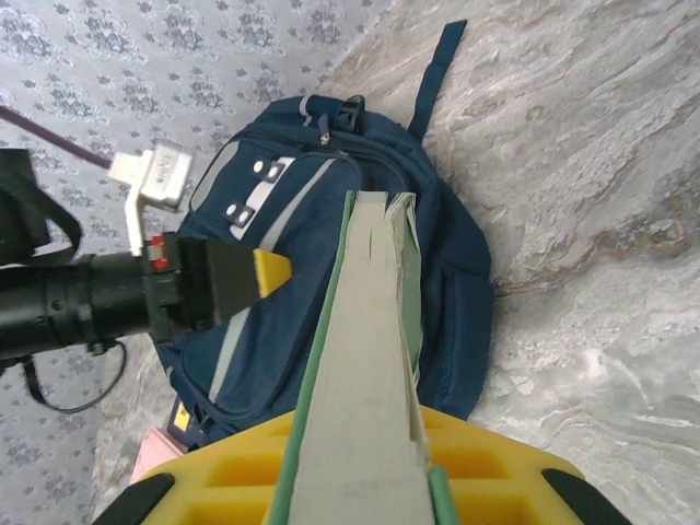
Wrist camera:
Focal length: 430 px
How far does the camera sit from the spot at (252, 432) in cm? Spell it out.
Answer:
Eight centimetres.
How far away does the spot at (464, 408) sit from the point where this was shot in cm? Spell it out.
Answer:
Twenty-eight centimetres.
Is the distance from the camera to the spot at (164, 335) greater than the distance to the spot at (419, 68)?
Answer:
No.
